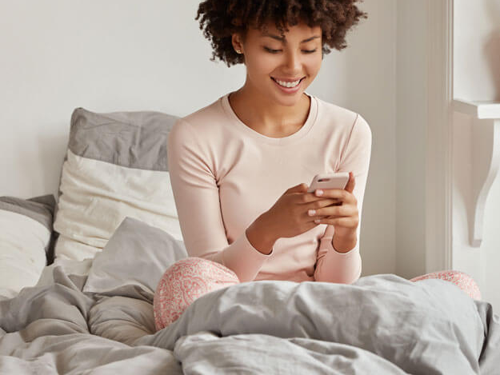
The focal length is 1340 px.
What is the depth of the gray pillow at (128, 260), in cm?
313.9
